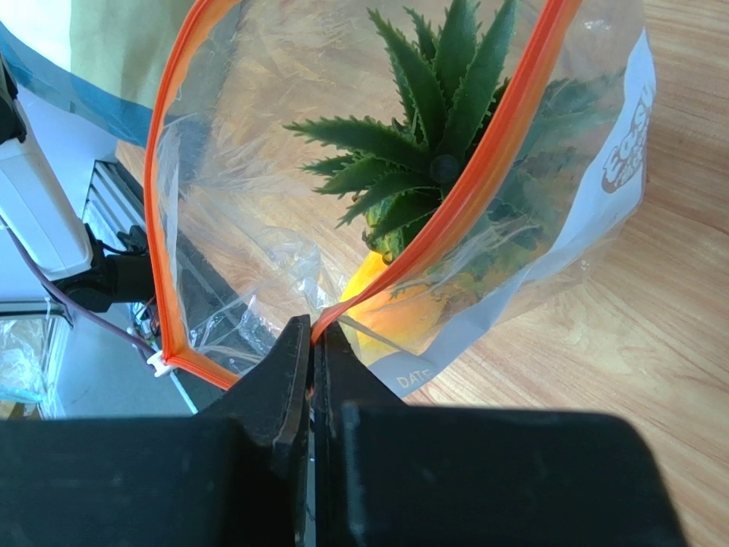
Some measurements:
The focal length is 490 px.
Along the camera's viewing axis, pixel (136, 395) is 68.2 centimeters out.
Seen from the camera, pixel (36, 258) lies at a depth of 46.8 centimeters.
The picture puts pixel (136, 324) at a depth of 67.4 centimeters.
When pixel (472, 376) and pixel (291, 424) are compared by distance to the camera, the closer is pixel (291, 424).
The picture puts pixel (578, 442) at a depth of 3.4 centimeters.
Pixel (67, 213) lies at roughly 45.5 centimeters from the camera.
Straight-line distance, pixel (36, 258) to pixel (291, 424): 51.2 centimeters.
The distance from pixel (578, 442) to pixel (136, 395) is 75.4 centimeters.
